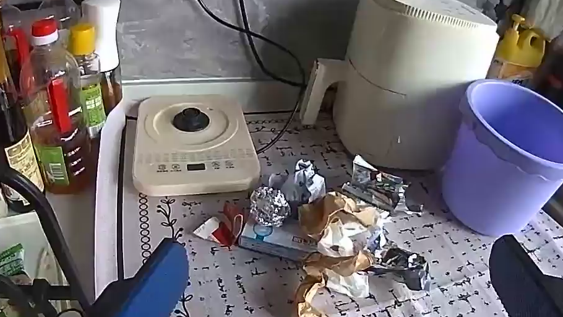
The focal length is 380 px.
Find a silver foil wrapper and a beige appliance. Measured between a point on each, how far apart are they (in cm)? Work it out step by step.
Silver foil wrapper: pixel (266, 205), depth ≈ 40.7 cm
Beige appliance: pixel (417, 46), depth ≈ 48.4 cm
Gap in the image plane ≈ 26.7 cm
Depth gap = 48.4 − 40.7 = 7.7 cm
Straight-line distance = √(gap in the image plane² + depth gap²) = √(26.7² + 7.7²) = 27.8 cm
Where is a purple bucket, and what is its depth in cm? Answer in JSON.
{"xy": [507, 182], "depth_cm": 43.5}
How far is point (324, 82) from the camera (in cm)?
58.6
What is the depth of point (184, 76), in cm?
60.7
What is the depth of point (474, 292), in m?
0.418
